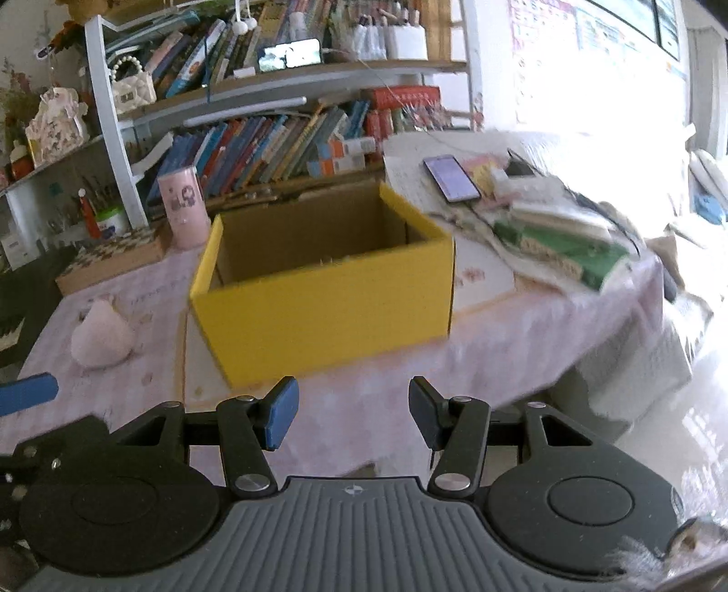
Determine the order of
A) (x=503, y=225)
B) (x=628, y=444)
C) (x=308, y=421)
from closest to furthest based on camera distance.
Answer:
(x=308, y=421)
(x=503, y=225)
(x=628, y=444)

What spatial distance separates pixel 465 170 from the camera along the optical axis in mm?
677

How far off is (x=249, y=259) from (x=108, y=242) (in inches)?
19.98

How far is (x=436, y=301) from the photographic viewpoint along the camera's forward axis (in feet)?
1.096

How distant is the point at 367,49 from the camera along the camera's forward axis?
66.6cm

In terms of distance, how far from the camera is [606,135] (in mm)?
1336

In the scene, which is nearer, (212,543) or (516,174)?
(212,543)

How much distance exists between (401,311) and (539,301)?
0.700 feet

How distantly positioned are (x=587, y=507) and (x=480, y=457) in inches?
1.05

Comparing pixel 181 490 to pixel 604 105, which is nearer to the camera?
pixel 181 490

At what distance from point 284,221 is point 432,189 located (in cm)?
35.5

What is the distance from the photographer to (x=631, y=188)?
1.277 metres

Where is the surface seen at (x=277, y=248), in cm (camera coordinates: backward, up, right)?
(-48.8, 8.0, -10.9)

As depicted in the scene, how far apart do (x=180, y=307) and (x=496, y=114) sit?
1354 millimetres

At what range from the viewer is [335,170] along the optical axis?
2.784 feet

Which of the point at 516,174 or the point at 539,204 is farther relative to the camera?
the point at 516,174

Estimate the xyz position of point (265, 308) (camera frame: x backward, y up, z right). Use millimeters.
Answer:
(-289, -4, -74)

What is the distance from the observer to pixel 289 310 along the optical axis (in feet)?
0.973

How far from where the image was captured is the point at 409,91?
33.72 inches

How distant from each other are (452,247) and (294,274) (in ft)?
0.480

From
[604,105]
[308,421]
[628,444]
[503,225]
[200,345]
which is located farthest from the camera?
[604,105]

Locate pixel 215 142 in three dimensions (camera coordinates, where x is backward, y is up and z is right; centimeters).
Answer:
(-75.9, 41.5, -35.2)

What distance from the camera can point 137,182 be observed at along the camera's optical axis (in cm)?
69.8
